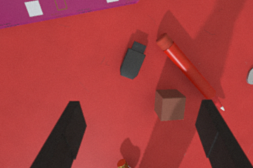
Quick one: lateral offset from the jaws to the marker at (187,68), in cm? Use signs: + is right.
5.2
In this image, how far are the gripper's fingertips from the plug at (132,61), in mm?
75
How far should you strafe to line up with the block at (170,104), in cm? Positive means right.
3.1
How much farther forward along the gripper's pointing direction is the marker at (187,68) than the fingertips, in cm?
7.7
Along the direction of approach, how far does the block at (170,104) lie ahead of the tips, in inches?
2.0
